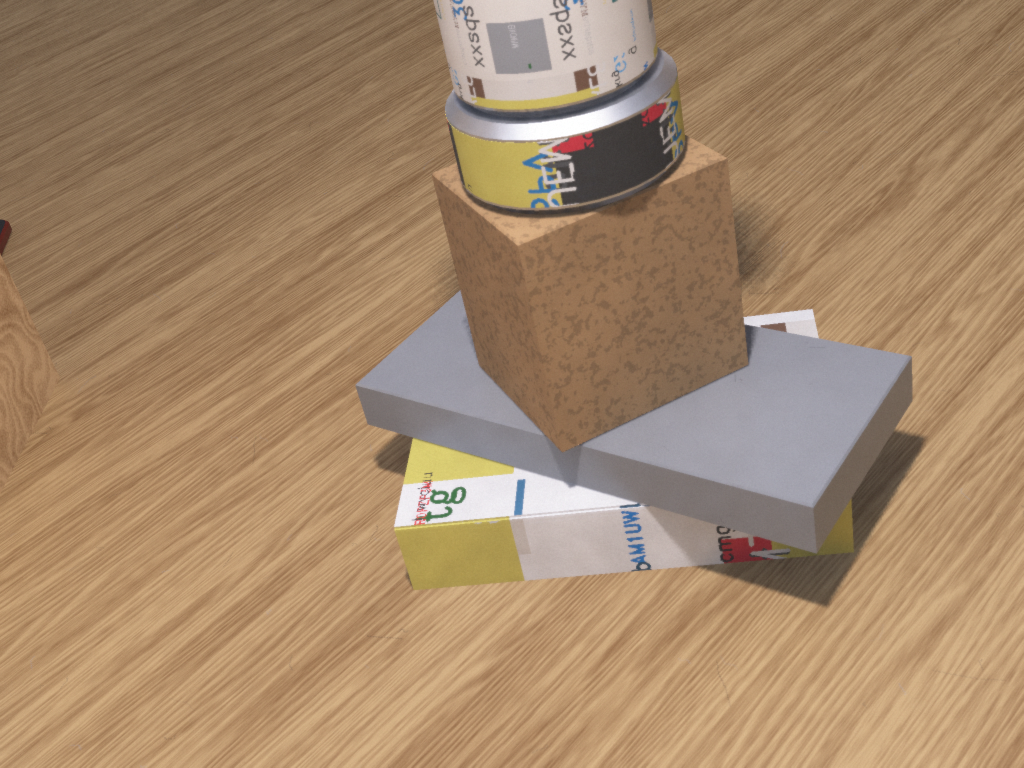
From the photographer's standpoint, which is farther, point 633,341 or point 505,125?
point 633,341

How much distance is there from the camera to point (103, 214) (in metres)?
0.903

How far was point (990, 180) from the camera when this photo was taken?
71.3 cm

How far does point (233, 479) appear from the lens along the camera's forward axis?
2.037ft

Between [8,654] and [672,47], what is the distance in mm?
638

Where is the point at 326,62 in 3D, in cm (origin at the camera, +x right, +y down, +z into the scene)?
(-15.4, -26.7, 106.7)

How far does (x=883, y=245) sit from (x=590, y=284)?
277mm

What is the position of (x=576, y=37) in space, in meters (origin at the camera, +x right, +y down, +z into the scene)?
(0.021, -0.113, 0.418)

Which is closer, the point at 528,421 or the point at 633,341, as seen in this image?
the point at 633,341

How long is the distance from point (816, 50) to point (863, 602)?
0.529m

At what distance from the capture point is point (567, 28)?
415mm

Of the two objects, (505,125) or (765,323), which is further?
(765,323)

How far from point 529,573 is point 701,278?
5.47 inches

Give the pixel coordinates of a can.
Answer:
(571, 148)

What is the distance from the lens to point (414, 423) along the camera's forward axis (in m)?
0.553

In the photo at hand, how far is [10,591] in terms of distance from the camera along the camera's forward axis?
584 mm

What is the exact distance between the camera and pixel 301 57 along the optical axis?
108.8cm

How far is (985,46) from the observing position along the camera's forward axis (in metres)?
0.853
